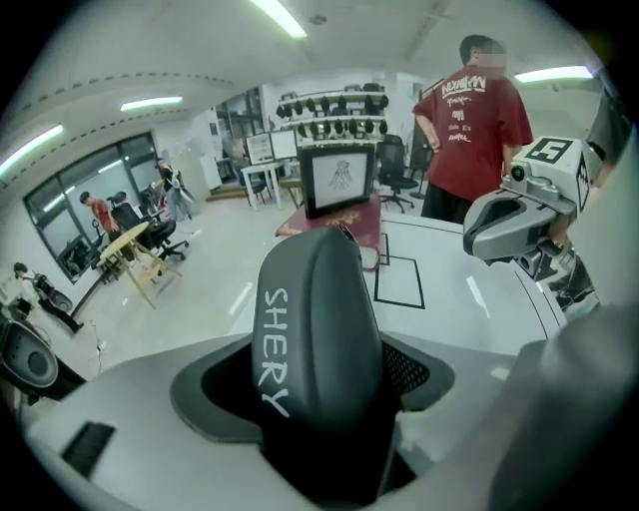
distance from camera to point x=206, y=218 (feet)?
8.8
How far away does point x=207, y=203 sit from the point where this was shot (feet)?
11.7
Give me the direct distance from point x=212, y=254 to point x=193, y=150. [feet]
12.9
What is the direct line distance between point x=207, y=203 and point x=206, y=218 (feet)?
4.6
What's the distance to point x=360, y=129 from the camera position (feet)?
6.9
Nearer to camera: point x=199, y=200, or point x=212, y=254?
point x=212, y=254
